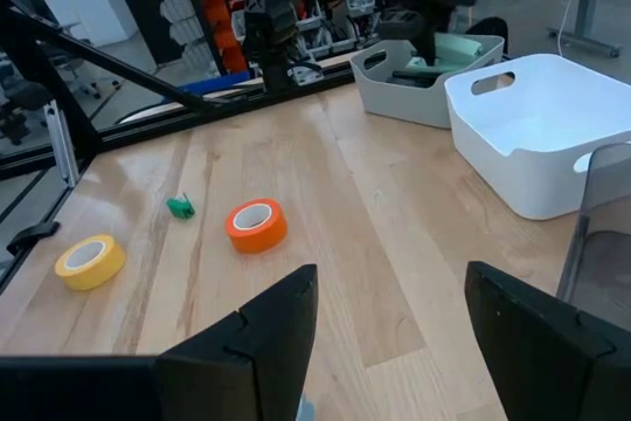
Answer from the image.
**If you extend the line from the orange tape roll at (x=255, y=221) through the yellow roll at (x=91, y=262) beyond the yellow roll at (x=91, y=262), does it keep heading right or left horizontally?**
Left

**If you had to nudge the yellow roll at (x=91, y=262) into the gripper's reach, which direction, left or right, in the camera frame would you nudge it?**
Right

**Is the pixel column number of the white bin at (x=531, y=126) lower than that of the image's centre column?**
No

